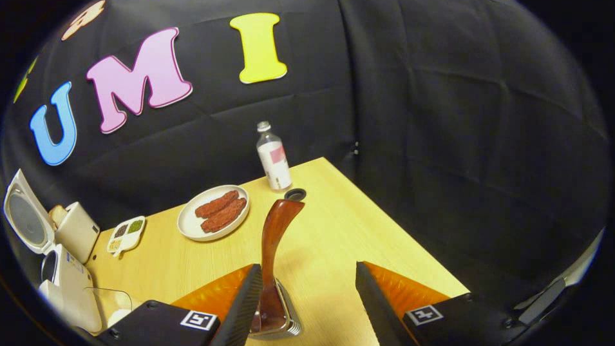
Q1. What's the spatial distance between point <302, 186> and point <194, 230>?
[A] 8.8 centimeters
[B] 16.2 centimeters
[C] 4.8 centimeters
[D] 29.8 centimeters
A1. [D] 29.8 centimeters

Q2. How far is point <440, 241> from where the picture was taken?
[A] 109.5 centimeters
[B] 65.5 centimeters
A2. [B] 65.5 centimeters

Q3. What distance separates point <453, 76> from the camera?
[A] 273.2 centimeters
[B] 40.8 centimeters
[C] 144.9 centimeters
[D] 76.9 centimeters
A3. [B] 40.8 centimeters

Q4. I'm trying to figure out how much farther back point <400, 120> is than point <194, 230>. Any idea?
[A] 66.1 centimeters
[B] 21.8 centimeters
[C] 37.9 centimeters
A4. [B] 21.8 centimeters

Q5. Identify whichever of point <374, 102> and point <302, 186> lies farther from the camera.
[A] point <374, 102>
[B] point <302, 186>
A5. [A] point <374, 102>

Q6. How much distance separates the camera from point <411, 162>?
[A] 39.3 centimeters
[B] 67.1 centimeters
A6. [B] 67.1 centimeters

